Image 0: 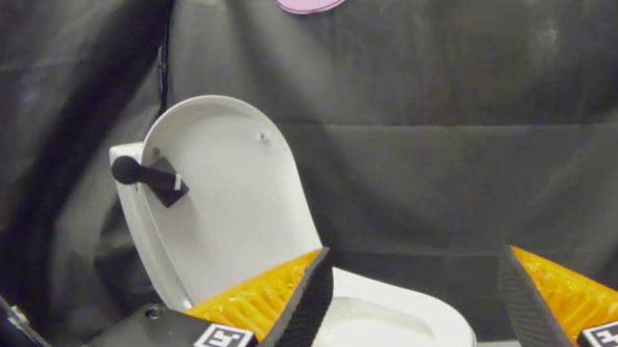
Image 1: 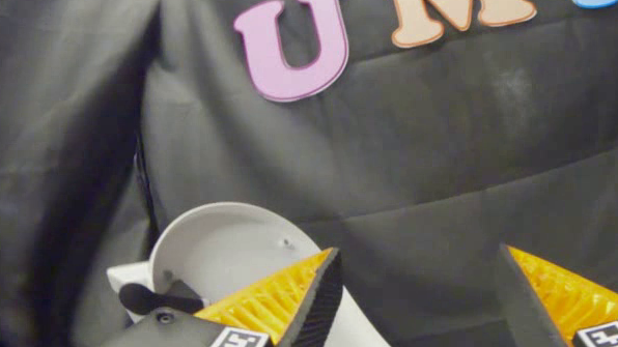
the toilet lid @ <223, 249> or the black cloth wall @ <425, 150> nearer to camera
The toilet lid
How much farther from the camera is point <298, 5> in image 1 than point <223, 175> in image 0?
0.124 meters
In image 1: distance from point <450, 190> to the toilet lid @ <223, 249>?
0.460 meters
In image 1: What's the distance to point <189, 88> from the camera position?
0.880 meters
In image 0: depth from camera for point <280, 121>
0.877 meters
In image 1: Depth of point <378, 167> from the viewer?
0.706 meters
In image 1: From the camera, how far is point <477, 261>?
0.636 meters
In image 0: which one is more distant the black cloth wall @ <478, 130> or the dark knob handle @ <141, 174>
The black cloth wall
